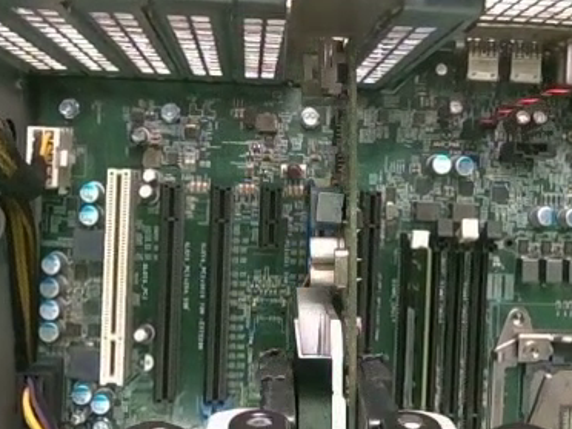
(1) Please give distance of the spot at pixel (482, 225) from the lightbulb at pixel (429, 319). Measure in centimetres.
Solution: The camera can't see the lightbulb from here.
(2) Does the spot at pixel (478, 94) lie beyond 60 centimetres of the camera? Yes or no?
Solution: No
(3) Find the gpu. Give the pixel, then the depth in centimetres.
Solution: (319, 392), 13.8 centimetres
